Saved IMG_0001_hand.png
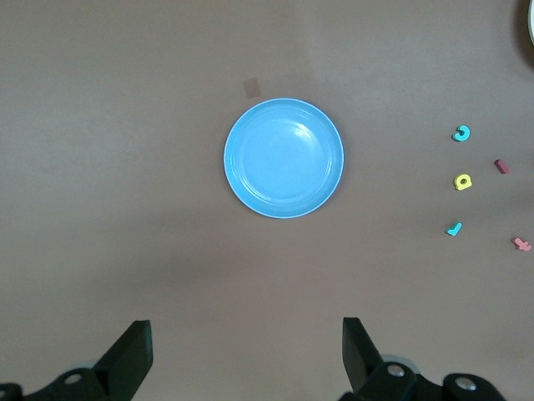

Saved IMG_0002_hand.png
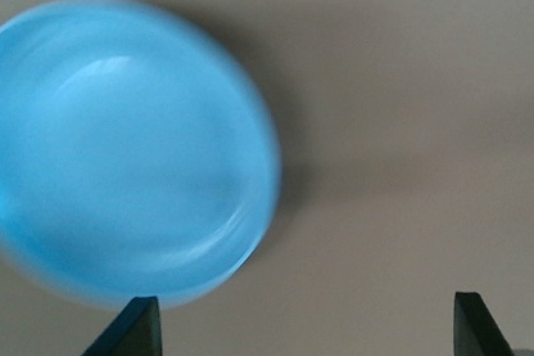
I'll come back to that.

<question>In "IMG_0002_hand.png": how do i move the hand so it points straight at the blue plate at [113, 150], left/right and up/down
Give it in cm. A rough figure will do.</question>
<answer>left: 13, then up: 3</answer>
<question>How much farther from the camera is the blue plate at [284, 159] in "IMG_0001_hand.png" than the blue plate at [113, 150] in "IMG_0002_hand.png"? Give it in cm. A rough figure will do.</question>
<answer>24</answer>
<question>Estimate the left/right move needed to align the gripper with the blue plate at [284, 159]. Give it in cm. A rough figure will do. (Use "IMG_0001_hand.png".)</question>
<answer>right: 3</answer>
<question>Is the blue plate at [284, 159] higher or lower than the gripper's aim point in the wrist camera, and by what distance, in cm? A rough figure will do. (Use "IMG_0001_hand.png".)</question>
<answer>up: 10</answer>
